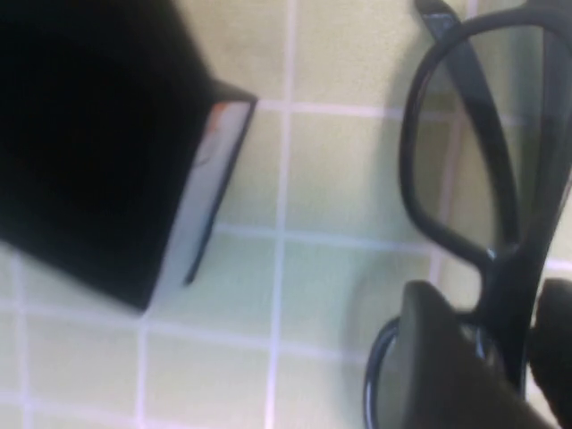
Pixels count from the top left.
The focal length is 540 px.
measured distance pixel x=119, y=169 to pixel x=73, y=203 (cm) ... 1.7
pixel x=73, y=203 observed depth (cm) ... 14.3
estimated 3D distance, pixel x=189, y=206 to pixel x=142, y=374 (cm) ... 7.9
